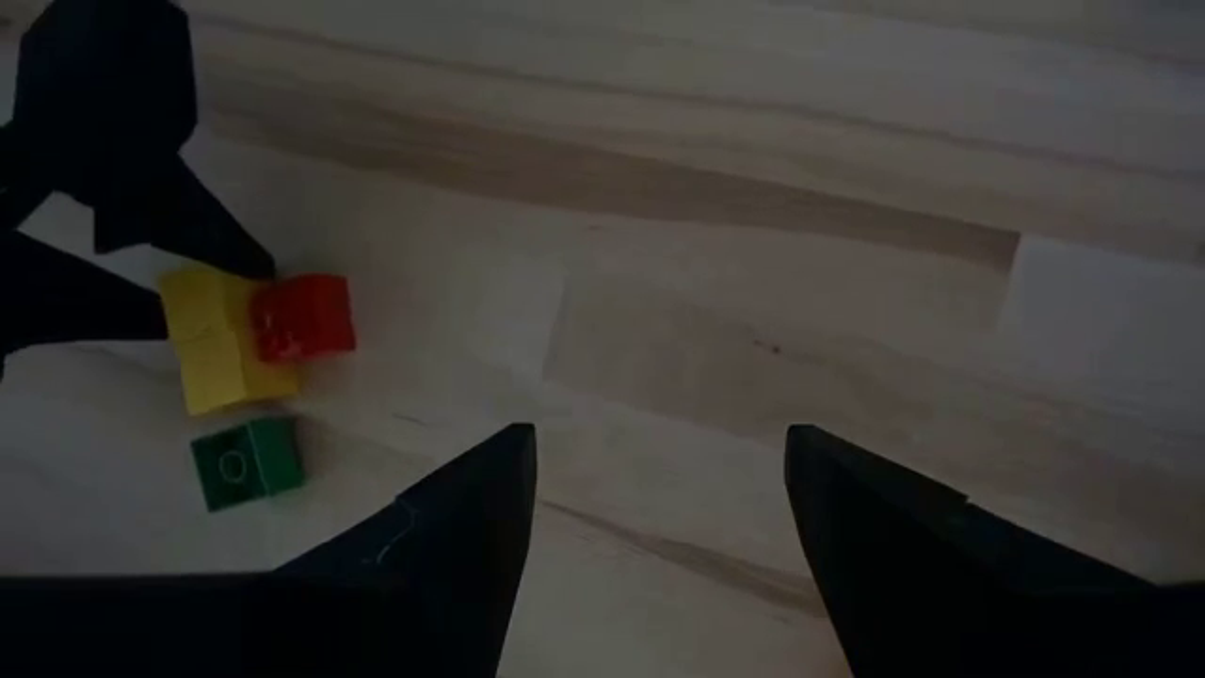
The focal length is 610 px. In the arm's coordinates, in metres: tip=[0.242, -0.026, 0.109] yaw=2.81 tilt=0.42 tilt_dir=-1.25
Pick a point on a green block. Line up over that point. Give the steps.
Green block: pixel (249, 462)
Where the gripper would land: (724, 382)
Gap right in the image ≈ -0.191 m
Gap up in the image ≈ -0.036 m
Image right, in the arm's axes = (cos(yaw), sin(yaw)) = (cos(2.81), sin(2.81)) = (-0.946, 0.326)
Image up, in the arm's axes = (-sin(yaw), cos(yaw)) = (-0.326, -0.946)
Move = gap right × image right + gap up × image up = -0.191 × (-0.946, 0.326) + (-0.036) × (-0.326, -0.946) = (0.192, -0.028) m
Target = tip + move = (0.242, -0.026) + (0.192, -0.028) = (0.434, -0.054) m
Distance to move = √(0.192² + (-0.028)²) = 0.194 m
Lined up before moving (within 0.02 m)? 0.194 ≥ 0.02, so no
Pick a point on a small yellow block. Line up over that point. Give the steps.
Small yellow block: pixel (228, 375)
Where the gripper would land: (724, 382)
Gap right in the image ≈ -0.191 m
Gap up in the image ≈ 0.001 m
Image right, in the arm's axes = (cos(yaw), sin(yaw)) = (cos(2.81), sin(2.81)) = (-0.946, 0.326)
Image up, in the arm's axes = (-sin(yaw), cos(yaw)) = (-0.326, -0.946)
Move = gap right × image right + gap up × image up = -0.191 × (-0.946, 0.326) + 0.001 × (-0.326, -0.946) = (0.180, -0.063) m
Target = tip + move = (0.242, -0.026) + (0.180, -0.063) = (0.422, -0.089) m
Distance to move = √(0.180² + (-0.063)²) = 0.191 m
Lined up before moving (within 0.02 m)? 0.191 ≥ 0.02, so no
